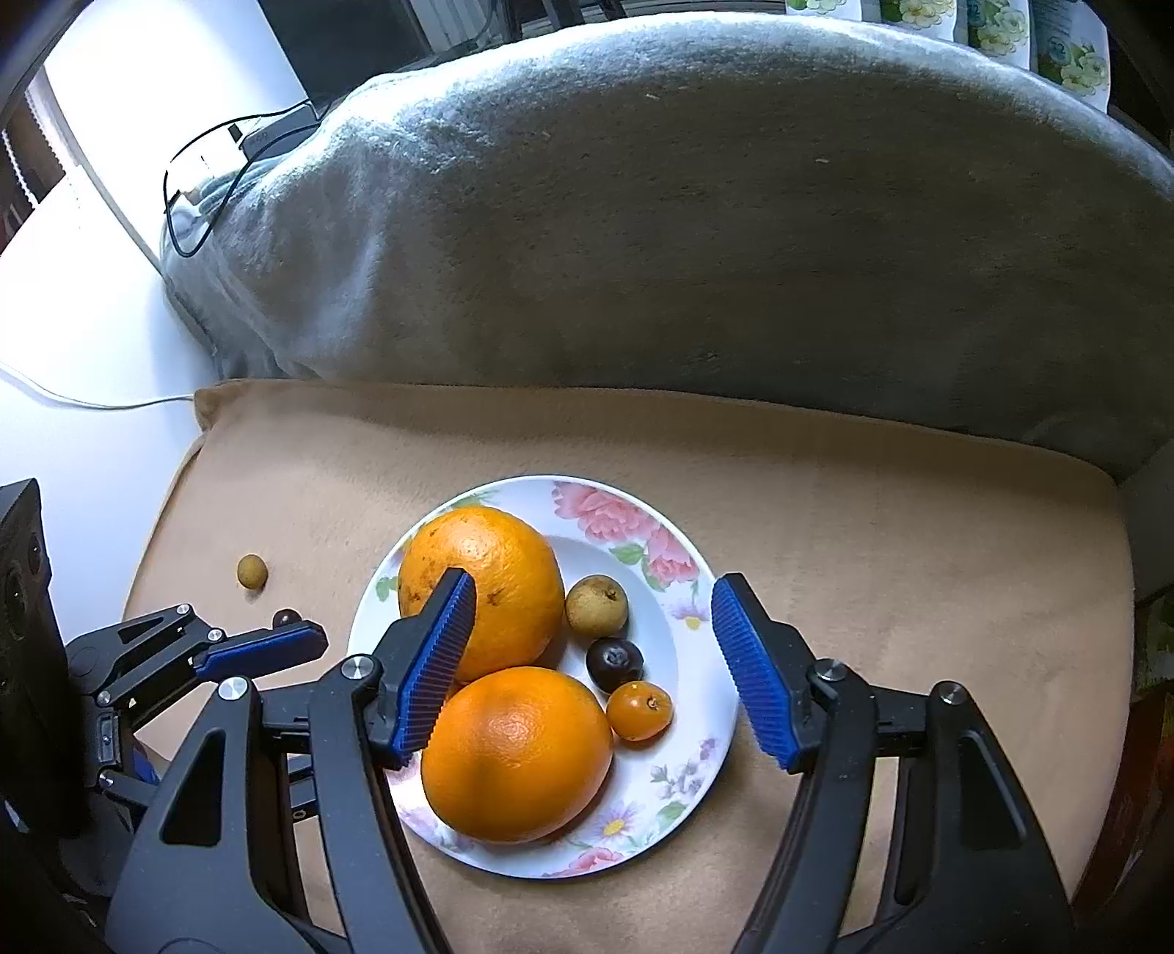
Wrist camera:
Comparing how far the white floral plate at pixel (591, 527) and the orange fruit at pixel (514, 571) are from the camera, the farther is the white floral plate.
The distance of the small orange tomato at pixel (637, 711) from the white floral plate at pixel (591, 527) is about 84 mm.
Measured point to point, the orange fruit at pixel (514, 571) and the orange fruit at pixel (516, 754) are 67 mm apart.
